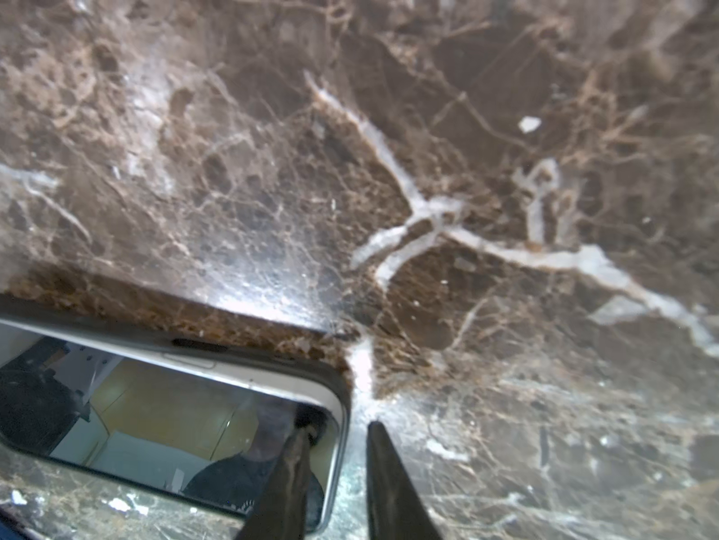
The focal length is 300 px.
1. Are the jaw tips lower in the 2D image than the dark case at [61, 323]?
yes
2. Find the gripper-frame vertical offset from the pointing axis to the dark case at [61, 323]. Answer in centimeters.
up by 2.8 centimetres
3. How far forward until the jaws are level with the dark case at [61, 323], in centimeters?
2.0 centimetres
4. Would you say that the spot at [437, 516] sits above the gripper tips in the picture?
no
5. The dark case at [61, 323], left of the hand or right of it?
left
